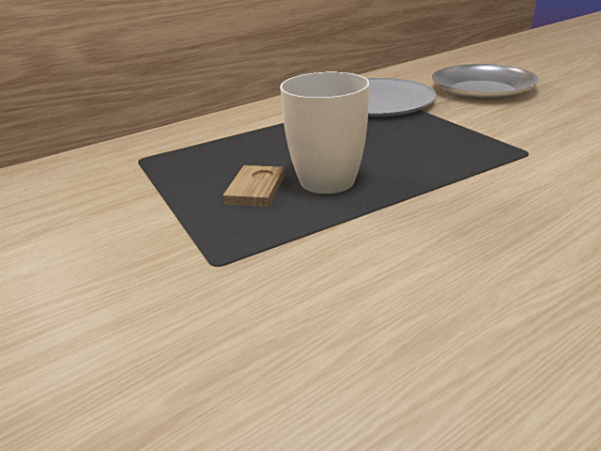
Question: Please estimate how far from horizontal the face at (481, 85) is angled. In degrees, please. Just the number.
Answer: 1

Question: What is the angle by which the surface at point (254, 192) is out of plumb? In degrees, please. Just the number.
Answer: 88

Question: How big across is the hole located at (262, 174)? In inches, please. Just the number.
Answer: 1.0

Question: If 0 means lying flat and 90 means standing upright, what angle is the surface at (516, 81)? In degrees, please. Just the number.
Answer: 27

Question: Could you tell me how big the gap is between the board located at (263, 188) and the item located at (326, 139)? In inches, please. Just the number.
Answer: 0.7

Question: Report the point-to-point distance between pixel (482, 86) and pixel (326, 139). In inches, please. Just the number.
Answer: 18.1

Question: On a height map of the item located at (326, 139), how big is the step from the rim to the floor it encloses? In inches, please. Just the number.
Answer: 4.2

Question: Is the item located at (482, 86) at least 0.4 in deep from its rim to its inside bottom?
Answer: Yes

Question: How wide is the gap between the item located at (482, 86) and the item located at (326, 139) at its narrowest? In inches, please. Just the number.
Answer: 11.2

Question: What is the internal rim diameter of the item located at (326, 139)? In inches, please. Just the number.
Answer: 3.5

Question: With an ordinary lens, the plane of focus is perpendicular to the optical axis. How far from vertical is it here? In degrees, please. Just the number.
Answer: 32

